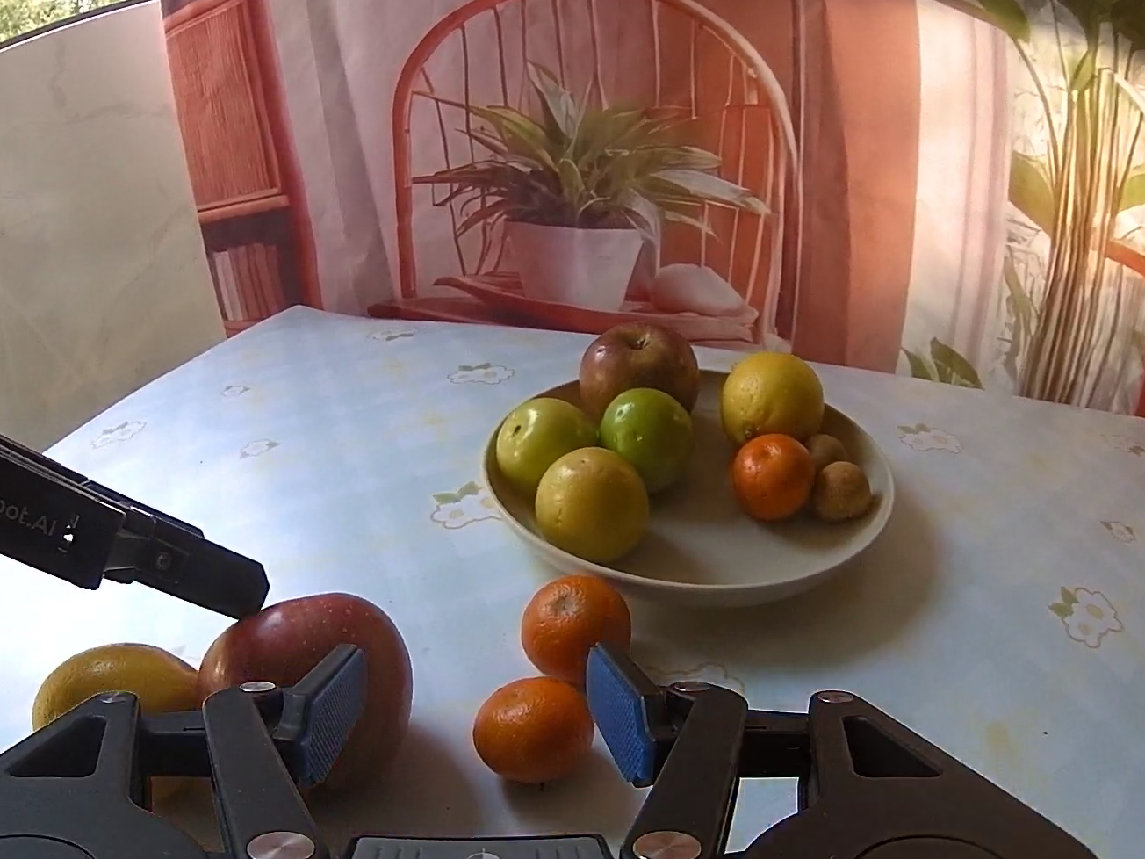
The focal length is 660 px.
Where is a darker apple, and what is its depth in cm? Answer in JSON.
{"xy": [625, 357], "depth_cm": 31.8}
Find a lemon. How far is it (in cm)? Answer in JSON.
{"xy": [771, 390], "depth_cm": 28.9}
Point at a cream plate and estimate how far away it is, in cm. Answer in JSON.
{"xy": [703, 552], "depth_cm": 26.5}
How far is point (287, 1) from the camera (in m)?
0.538
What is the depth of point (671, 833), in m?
0.059
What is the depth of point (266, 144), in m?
0.658
